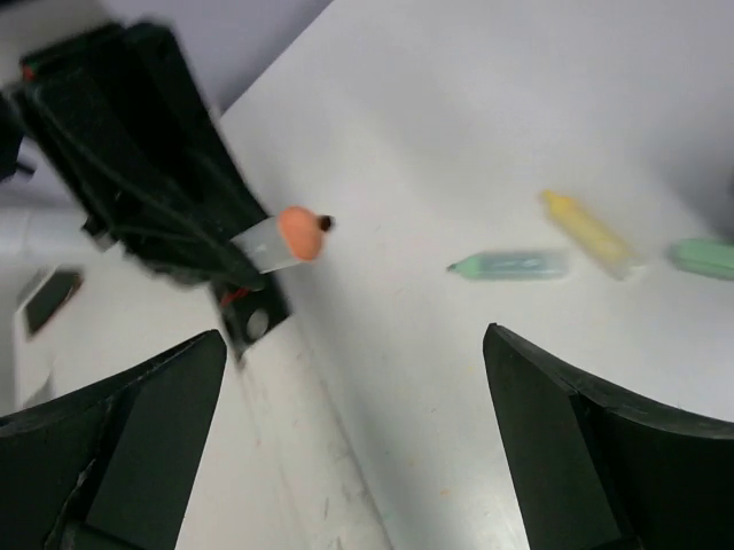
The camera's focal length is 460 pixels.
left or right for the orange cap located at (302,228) left
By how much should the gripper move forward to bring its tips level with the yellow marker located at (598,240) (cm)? 17.2 cm
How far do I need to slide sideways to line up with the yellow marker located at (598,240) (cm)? right by 18.9 cm
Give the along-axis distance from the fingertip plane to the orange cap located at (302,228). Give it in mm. 47 mm
